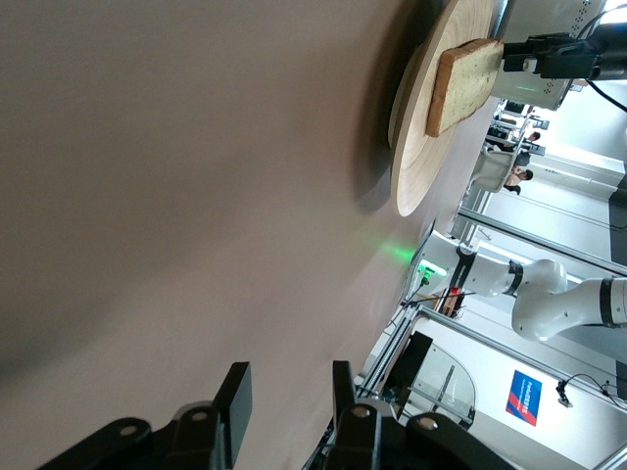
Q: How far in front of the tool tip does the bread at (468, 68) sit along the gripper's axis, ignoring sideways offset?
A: The bread at (468, 68): 30.4 centimeters.
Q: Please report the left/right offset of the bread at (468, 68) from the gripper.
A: Looks like 19.0 centimeters right.
